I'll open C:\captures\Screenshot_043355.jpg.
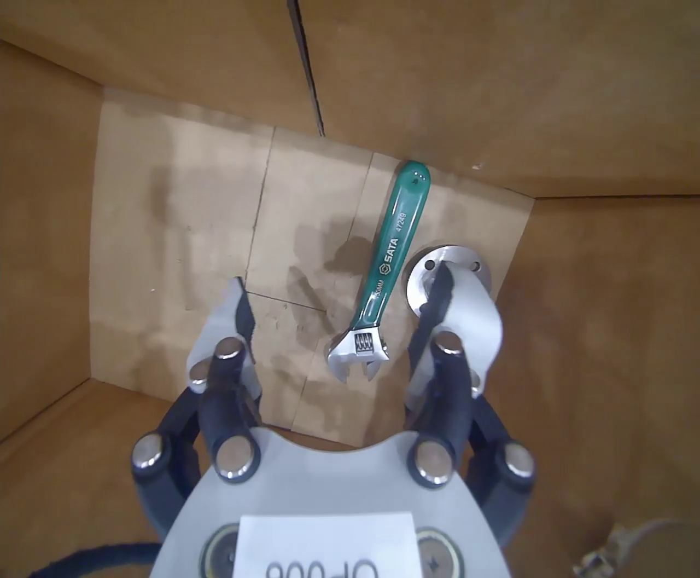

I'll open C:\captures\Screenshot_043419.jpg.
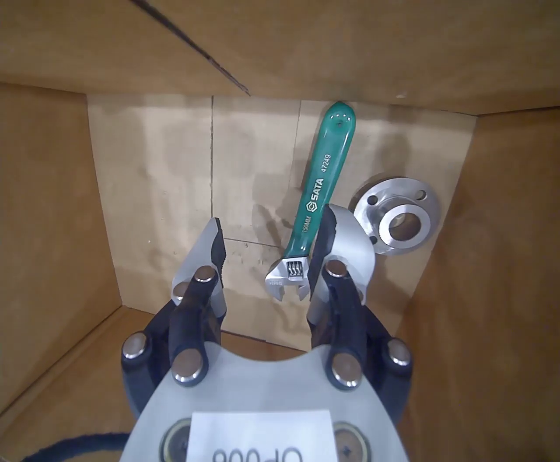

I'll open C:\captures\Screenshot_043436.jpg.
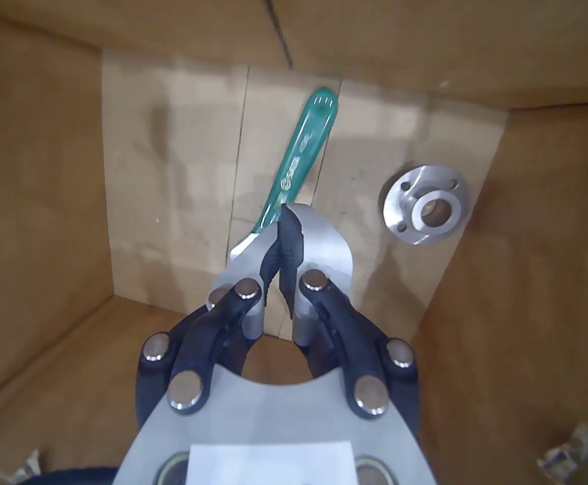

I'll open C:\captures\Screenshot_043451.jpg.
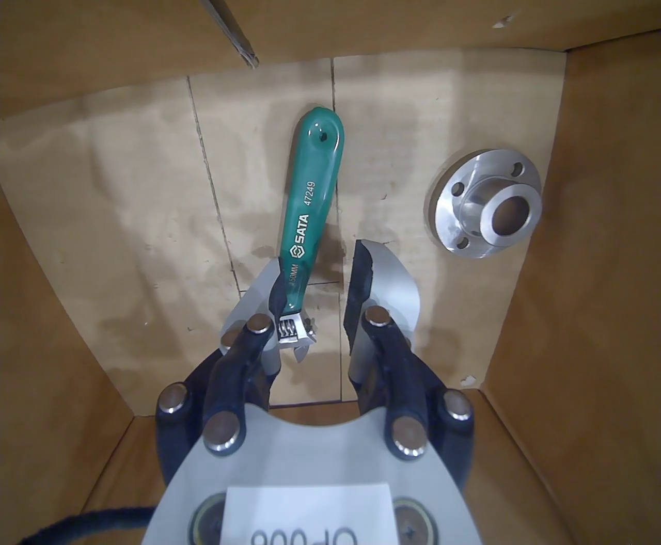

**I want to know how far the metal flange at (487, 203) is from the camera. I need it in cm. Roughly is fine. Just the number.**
11

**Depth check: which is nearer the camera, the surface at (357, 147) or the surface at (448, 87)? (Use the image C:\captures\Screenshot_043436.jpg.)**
surface at (448, 87)

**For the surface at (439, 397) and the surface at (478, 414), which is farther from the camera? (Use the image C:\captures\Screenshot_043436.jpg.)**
surface at (439, 397)

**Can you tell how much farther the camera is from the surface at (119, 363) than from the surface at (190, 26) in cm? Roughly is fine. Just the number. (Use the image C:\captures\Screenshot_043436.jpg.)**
9

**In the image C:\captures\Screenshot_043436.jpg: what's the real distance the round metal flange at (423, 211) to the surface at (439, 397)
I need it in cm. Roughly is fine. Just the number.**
13

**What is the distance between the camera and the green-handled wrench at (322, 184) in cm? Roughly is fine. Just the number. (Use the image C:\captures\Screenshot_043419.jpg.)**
14

